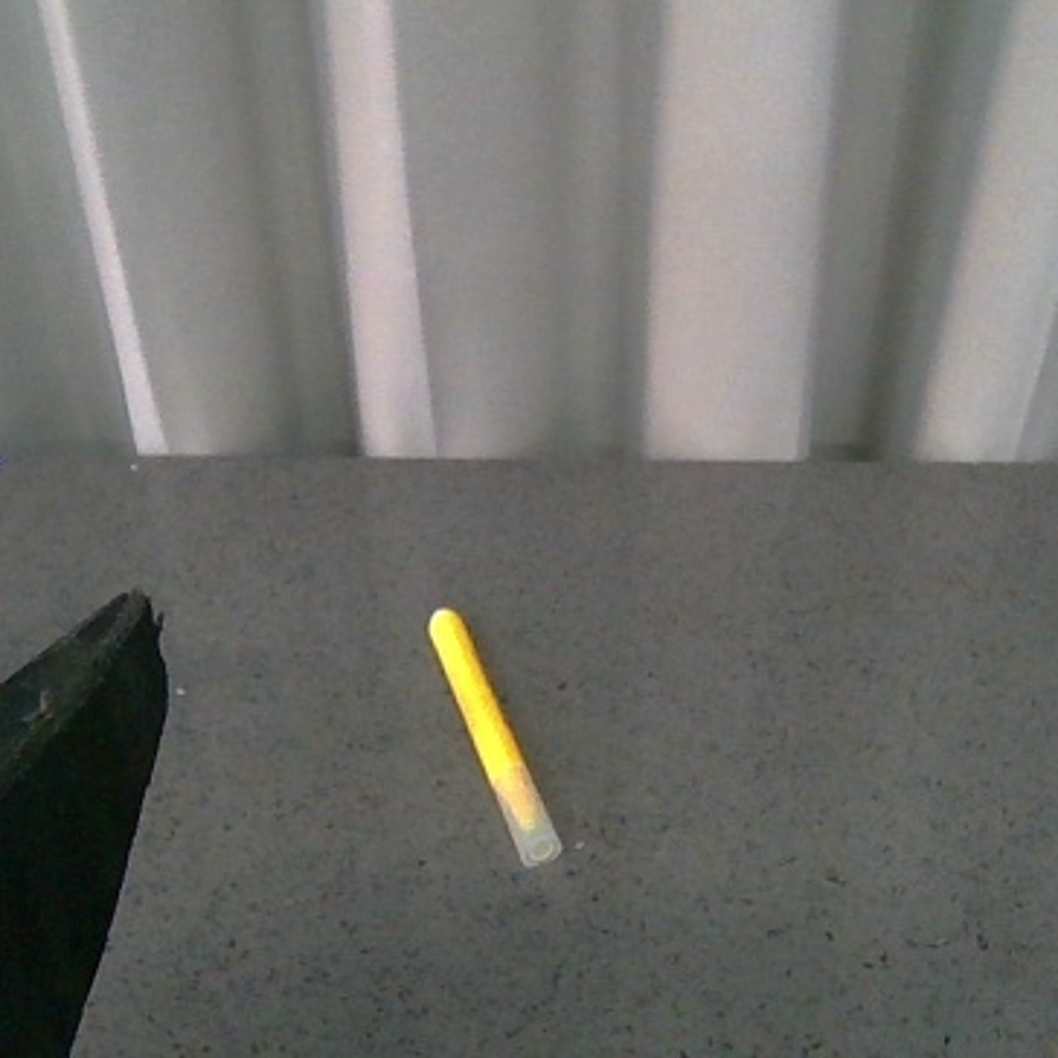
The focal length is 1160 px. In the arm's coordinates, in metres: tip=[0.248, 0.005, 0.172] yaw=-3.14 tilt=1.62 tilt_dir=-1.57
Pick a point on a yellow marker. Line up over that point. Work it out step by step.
Yellow marker: pixel (489, 736)
Spot straight below the gripper: below the image
Error right in the image ≈ -0.030 m
Error up in the image ≈ 0.261 m
Image right, in the arm's axes = (cos(yaw), sin(yaw)) = (cos(-3.14), sin(-3.14)) = (-1.000, -0.002)
Image up, in the arm's axes = (-sin(yaw), cos(yaw)) = (0.002, -1.000)
Move = error right · image right + error up · image up = -0.030 · (-1.000, -0.002) + 0.261 · (0.002, -1.000) = (0.031, -0.261) m
New position = tip + move = (0.248, 0.005) + (0.031, -0.261) = (0.279, -0.256) m
Distance to move = √(0.031² + (-0.261)²) = 0.263 m
Lined up before the move (within 0.02 m)? 0.263 ≥ 0.02, so no
